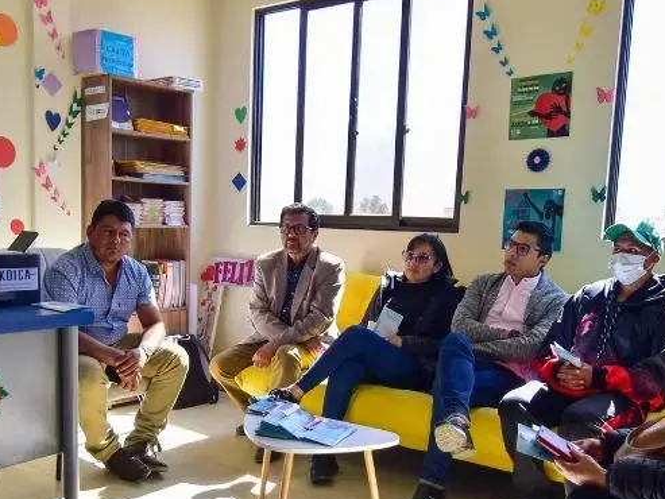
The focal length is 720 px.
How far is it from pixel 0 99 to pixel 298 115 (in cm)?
179

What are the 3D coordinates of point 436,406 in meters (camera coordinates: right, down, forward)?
(0.40, 0.61, 2.83)

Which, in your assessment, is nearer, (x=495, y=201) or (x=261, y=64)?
(x=495, y=201)

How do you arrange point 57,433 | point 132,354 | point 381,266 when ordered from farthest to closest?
1. point 381,266
2. point 132,354
3. point 57,433

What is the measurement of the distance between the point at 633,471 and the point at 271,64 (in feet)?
12.7

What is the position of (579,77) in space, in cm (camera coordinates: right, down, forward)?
(117, -82, 362)

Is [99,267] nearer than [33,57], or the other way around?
[99,267]

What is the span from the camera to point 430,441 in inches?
112

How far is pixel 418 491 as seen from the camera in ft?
8.98

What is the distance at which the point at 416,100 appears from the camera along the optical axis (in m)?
4.24

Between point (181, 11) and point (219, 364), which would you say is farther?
point (181, 11)

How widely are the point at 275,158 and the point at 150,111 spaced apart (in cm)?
87

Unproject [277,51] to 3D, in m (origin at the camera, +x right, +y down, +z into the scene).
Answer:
(-0.37, -1.30, 4.83)

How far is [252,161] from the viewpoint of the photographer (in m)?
4.89

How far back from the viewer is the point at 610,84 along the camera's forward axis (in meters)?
3.54

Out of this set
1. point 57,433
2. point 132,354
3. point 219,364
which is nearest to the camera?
point 57,433

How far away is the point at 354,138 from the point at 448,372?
2027mm

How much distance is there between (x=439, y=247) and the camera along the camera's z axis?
3.52 m

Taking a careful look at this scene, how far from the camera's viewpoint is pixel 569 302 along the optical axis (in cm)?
296

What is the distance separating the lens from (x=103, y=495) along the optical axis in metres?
2.73

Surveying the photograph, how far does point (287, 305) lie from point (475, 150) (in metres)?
1.30

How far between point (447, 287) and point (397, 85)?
141 cm

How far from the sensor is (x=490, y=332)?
3.14 metres
